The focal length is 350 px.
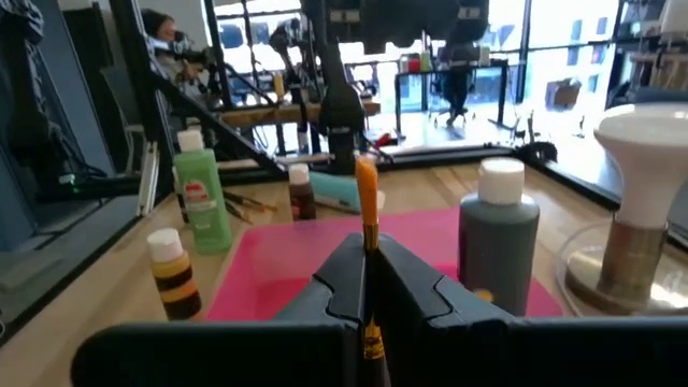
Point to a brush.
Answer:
(366,210)

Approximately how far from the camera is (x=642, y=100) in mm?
2904

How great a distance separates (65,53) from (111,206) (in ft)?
4.314

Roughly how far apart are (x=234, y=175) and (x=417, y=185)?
1.233 feet

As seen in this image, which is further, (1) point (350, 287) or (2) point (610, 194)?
(2) point (610, 194)

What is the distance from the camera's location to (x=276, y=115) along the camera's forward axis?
171.0cm

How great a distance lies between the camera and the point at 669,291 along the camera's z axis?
0.309 metres

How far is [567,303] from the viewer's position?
328mm

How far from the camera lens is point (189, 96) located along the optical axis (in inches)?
26.26

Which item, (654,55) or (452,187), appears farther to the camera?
(654,55)

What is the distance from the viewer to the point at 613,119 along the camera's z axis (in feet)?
0.969

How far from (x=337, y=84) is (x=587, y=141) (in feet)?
12.719

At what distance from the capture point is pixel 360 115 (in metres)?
0.678

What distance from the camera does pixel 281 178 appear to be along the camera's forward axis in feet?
2.386

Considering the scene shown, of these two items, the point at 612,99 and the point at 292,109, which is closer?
the point at 292,109

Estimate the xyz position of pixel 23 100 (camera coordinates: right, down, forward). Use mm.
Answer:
(-594, -168, 646)

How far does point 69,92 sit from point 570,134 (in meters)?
4.857

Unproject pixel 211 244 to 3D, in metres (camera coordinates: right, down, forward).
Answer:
(-0.175, 0.072, 0.468)
